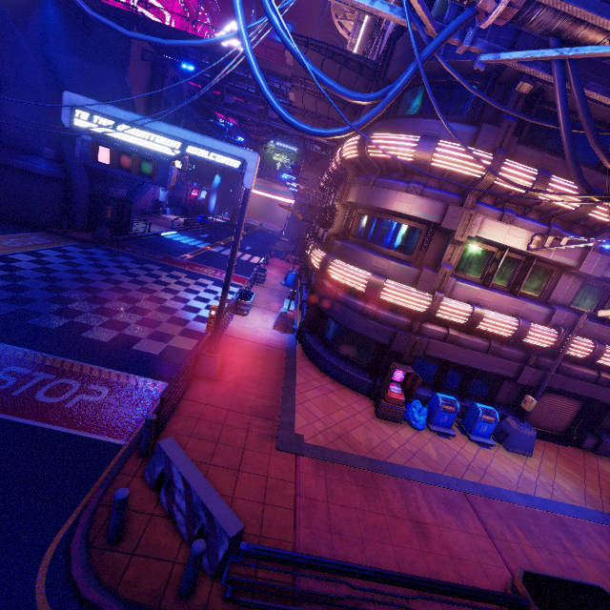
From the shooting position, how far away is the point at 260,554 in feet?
14.9

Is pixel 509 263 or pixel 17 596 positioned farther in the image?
pixel 509 263

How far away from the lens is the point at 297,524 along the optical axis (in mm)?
6434

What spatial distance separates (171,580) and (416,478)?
657 centimetres

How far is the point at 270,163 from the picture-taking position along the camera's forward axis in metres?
67.2

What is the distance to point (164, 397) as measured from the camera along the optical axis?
713 cm

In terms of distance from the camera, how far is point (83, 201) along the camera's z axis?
22641 mm

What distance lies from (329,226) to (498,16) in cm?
1614

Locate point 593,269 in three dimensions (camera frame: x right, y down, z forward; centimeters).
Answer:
(1028, -127, 1088)

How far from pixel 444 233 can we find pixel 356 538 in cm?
939

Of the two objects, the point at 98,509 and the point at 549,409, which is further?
the point at 549,409

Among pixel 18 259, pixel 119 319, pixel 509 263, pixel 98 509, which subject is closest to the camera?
pixel 98 509

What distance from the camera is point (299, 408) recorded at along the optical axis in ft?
33.6

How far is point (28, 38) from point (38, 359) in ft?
66.0

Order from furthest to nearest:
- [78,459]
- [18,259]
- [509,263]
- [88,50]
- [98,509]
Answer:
[88,50] → [18,259] → [509,263] → [78,459] → [98,509]

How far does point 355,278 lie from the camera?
1139cm

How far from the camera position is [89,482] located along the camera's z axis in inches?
244

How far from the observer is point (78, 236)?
2155cm

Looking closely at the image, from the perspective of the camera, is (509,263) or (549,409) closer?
(509,263)

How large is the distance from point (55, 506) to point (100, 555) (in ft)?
4.78

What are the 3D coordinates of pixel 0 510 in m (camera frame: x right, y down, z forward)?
(-5.32, 3.59, 5.32)

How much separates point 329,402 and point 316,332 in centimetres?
439

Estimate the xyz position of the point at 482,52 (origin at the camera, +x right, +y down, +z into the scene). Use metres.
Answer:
(4.16, -5.90, 7.14)
